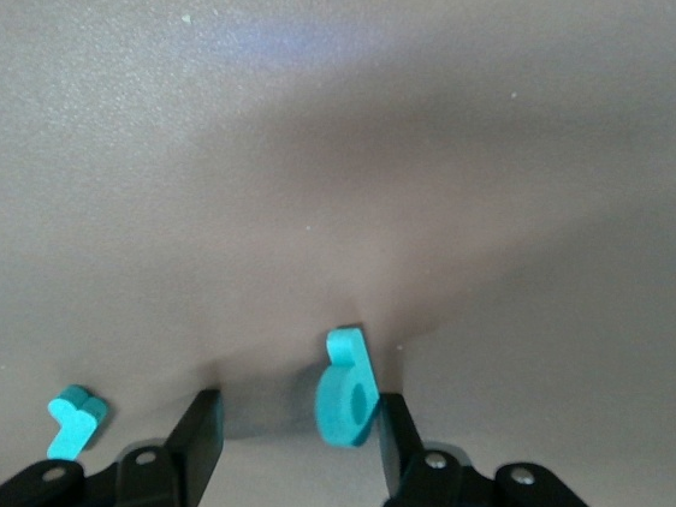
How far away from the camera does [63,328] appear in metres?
0.147

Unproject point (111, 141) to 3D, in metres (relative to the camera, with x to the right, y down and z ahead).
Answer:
(-0.063, -0.031, 0.127)

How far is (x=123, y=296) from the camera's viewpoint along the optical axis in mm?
142

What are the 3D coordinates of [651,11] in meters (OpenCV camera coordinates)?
(0.077, -0.060, 0.113)

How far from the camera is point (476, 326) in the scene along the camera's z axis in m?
0.142

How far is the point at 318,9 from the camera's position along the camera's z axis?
0.378 ft

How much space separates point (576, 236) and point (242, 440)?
124 mm

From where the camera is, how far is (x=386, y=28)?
11.6 centimetres

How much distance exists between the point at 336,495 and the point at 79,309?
0.352 feet

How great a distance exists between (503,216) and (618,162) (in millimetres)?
33

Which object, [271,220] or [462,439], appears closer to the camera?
[271,220]

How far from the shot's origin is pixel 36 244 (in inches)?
5.42

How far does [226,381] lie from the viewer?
15.1 centimetres

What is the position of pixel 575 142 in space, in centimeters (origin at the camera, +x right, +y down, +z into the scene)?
(6.4, -3.0, 12.4)

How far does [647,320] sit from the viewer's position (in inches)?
5.52

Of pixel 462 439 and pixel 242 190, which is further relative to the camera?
pixel 462 439

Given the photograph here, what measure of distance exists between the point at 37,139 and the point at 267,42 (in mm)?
70

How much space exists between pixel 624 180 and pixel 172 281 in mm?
132

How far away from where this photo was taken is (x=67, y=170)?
0.427 ft

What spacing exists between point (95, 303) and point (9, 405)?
53mm

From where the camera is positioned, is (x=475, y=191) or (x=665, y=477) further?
(x=665, y=477)
